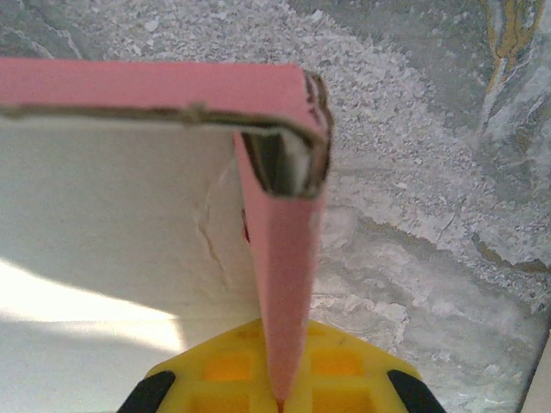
Identify the one closer to the camera: the surface at (401, 370) or the surface at (370, 274).
surface at (401, 370)
How far back from the lens is the surface at (213, 243)? Answer in millimetres. A rough figure will do. Digits only.
107
Now find how far the surface at (370, 274) is from the surface at (165, 253). Answer in millimetres. A rough figure will do. Digits only.
70
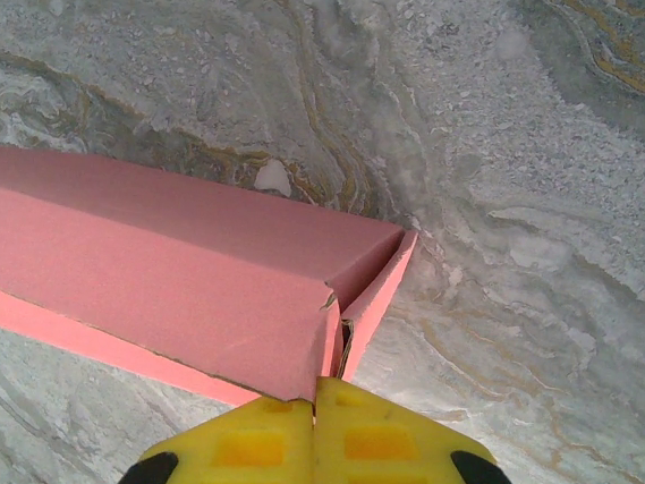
Identify the one closer to the camera: the surface at (68, 83) or the surface at (619, 385).
surface at (619, 385)
How far back from the lens is the surface at (455, 85)? Answer in millimetres. A rough figure will do. Digits only.
203
Now find how far the surface at (619, 385) is from the surface at (447, 141). Answer in millimetres. A rough figure will do. Digits only.
133
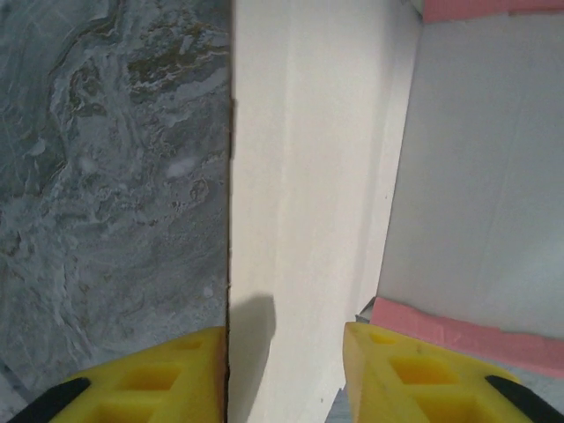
Identify the one closer to the camera: the surface at (540, 143) or the surface at (90, 122).
surface at (540, 143)
How far back from the lens is the surface at (130, 215)? Answer in millimetres. A rough figure will do. Digits only.
328
Now find how far the surface at (59, 338) is from the surface at (130, 215). Answer in millimetres. A rough figure will do. Digits only.
224
